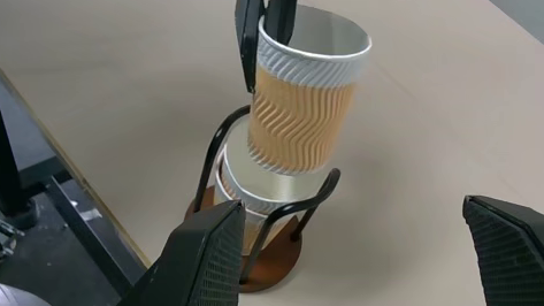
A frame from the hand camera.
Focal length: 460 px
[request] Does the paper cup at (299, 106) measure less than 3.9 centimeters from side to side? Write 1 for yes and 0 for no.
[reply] 0
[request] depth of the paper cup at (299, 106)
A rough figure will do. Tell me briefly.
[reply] The paper cup at (299, 106) sits 25 centimeters from the camera.
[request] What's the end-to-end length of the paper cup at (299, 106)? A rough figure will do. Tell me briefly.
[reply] The span of the paper cup at (299, 106) along its longest direction is 10 centimeters.
